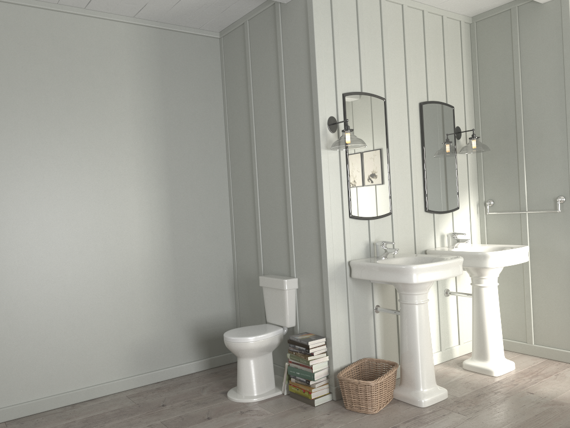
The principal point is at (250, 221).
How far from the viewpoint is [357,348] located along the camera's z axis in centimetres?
334

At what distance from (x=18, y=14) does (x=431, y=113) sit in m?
3.04

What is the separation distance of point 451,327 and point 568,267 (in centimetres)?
95

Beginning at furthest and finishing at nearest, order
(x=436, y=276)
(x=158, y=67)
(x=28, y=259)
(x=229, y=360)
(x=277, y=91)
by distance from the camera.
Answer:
(x=229, y=360), (x=158, y=67), (x=277, y=91), (x=28, y=259), (x=436, y=276)

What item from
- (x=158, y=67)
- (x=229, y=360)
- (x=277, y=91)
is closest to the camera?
(x=277, y=91)

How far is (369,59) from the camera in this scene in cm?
346

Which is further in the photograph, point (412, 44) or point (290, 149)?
point (412, 44)

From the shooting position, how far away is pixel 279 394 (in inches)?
133

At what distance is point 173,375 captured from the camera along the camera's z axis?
385 centimetres

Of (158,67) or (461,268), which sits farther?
(158,67)

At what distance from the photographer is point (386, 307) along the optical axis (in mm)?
3514

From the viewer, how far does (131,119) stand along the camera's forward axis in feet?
12.2

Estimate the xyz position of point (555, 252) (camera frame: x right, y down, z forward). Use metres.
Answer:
(2.30, 0.23, 3.70)

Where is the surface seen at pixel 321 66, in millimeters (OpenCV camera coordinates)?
(462, -1010, 3196)

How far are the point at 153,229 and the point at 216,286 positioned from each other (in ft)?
2.39

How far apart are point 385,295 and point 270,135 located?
142cm

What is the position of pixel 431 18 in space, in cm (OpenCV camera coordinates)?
(142, -159, 385)

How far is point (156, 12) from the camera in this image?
365 cm

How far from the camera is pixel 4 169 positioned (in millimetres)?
3221

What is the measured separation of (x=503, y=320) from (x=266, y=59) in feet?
9.36

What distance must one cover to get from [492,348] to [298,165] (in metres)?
1.92

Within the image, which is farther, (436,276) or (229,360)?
(229,360)

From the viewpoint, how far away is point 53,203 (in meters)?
3.39
